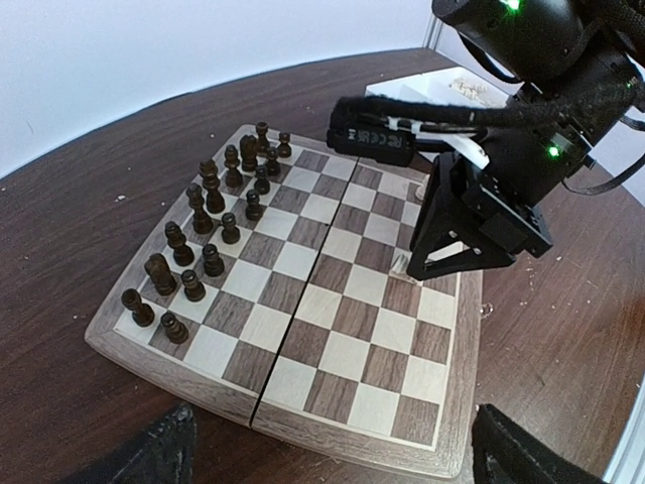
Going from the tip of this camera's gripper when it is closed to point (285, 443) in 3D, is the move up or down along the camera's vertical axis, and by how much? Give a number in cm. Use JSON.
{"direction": "down", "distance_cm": 7.8}

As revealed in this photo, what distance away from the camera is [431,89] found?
0.52m

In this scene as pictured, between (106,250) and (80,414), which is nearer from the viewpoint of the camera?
(80,414)

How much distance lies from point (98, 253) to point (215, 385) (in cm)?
18.5

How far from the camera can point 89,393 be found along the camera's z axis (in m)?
0.20

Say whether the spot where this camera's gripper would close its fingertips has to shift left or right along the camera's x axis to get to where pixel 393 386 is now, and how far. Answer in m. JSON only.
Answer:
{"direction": "right", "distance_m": 0.041}

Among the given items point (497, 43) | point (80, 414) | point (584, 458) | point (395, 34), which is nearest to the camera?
point (497, 43)

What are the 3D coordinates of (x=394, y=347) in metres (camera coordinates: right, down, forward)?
(0.045, 0.068, 0.235)

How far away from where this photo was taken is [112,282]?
0.850 ft

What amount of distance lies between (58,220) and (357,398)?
35.1 cm

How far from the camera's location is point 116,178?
13.05 inches

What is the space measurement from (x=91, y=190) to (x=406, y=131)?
34.6 centimetres

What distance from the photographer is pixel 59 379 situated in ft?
0.66

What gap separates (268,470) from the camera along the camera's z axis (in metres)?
0.20

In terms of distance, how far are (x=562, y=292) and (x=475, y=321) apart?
15.3 cm

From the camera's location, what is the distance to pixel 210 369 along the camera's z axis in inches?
8.17

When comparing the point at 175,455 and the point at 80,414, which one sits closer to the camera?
the point at 175,455

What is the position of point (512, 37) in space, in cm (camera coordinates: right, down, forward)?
(7.7, -9.2, 11.1)

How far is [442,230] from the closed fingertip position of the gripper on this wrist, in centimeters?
14.3

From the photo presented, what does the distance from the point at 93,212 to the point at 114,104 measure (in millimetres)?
218

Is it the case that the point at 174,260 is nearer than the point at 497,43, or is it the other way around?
the point at 497,43

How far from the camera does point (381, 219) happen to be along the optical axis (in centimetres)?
30.6

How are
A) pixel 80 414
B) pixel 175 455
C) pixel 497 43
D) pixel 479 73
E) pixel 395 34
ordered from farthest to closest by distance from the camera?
pixel 479 73 → pixel 395 34 → pixel 80 414 → pixel 497 43 → pixel 175 455

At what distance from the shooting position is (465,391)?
0.22m

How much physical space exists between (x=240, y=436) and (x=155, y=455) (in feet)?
0.52

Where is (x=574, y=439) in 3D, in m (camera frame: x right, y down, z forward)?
(0.219, 0.169, 0.221)

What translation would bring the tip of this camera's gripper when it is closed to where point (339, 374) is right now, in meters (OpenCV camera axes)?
(0.003, 0.029, 0.125)
